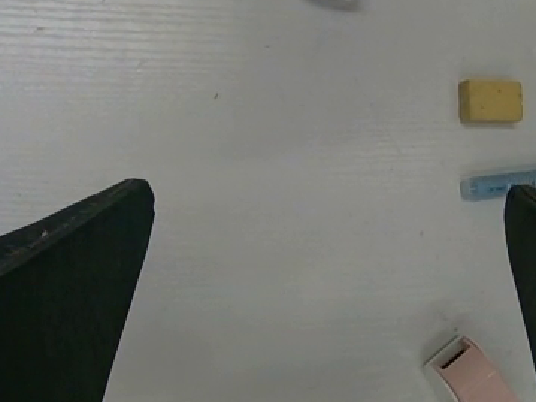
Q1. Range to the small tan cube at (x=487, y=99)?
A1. approx. 31.2 centimetres

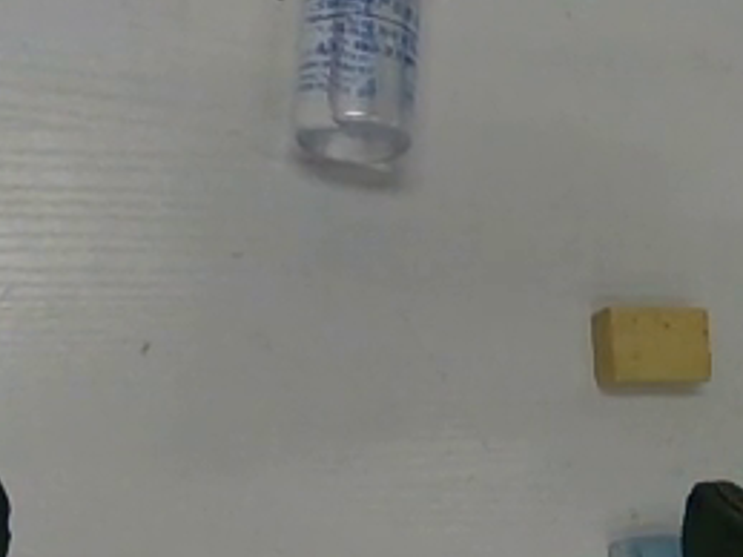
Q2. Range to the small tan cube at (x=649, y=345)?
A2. approx. 32.5 centimetres

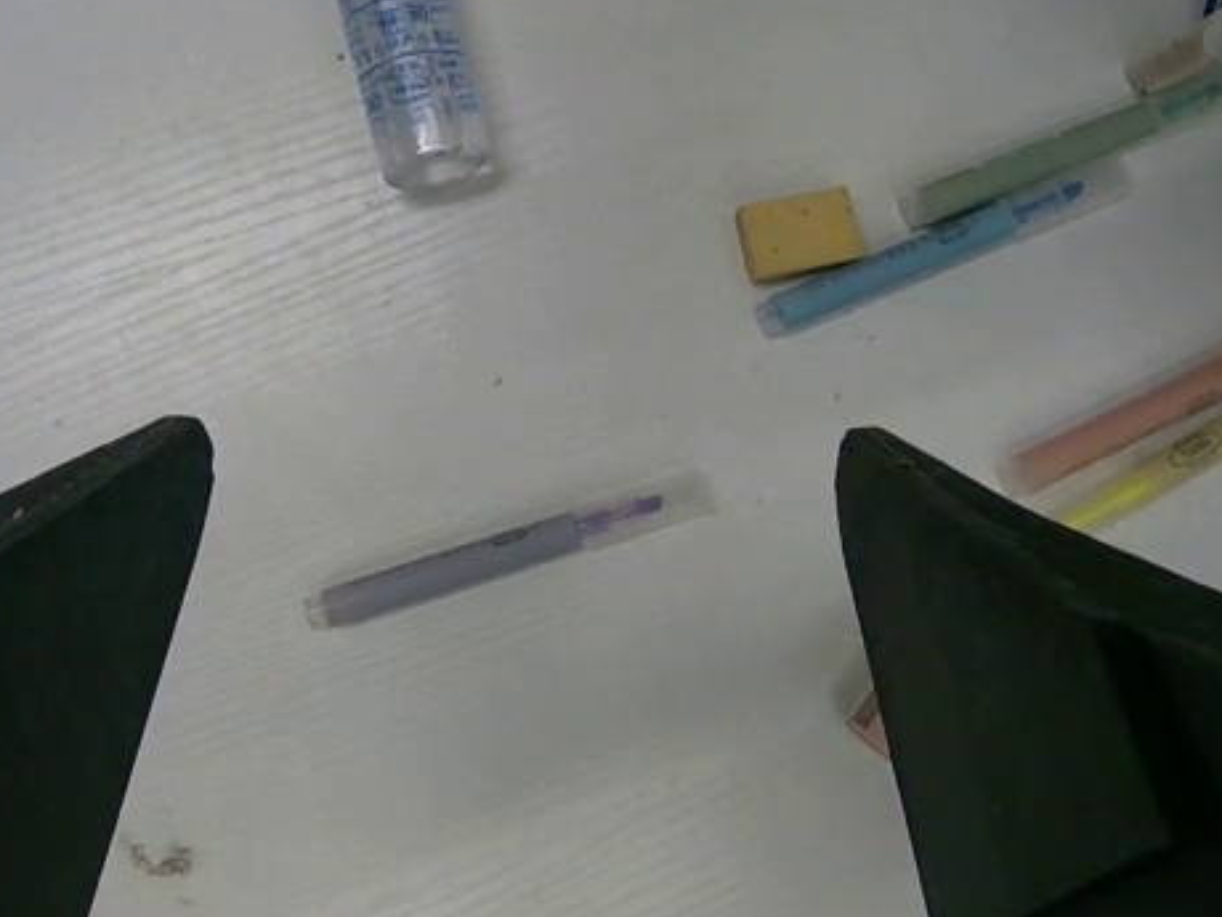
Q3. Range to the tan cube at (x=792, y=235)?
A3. approx. 30.2 centimetres

